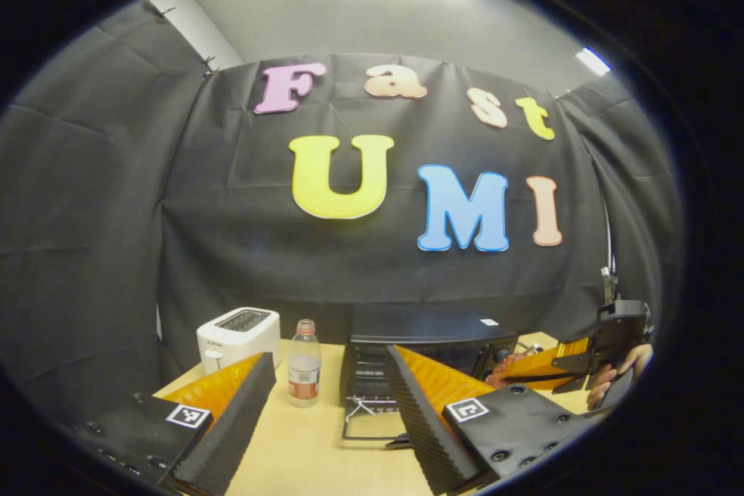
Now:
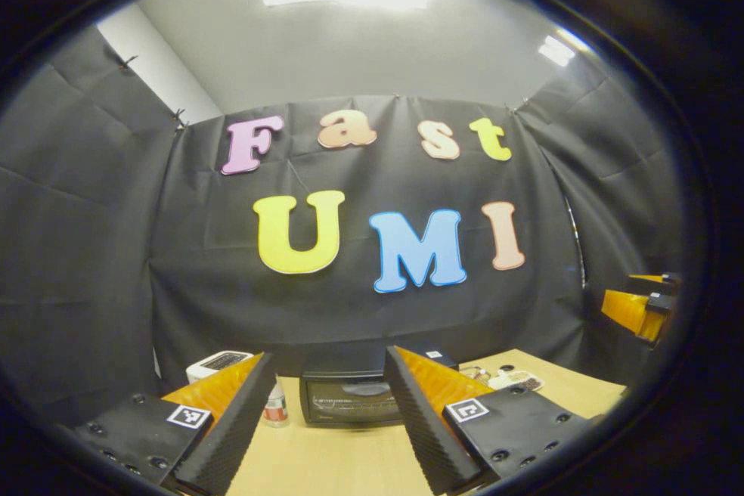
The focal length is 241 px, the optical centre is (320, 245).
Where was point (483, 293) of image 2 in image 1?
[522, 267]
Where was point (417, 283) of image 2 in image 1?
[462, 244]
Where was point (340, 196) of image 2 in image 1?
[389, 142]
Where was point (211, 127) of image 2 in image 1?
[244, 71]
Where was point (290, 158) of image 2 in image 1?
[333, 101]
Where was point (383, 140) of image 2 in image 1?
[433, 97]
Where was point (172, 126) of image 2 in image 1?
[201, 71]
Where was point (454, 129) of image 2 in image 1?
[501, 101]
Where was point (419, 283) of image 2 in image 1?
[463, 244]
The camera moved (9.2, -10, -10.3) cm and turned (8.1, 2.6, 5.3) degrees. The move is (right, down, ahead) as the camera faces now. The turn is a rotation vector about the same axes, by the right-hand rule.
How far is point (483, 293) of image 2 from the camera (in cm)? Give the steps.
In image 1: (522, 267)
Lens distortion: too large to triangulate
Estimated depth ≈ 80.4 cm
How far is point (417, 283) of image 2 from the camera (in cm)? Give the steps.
In image 1: (462, 244)
Lens distortion: too large to triangulate
Estimated depth ≈ 84.8 cm
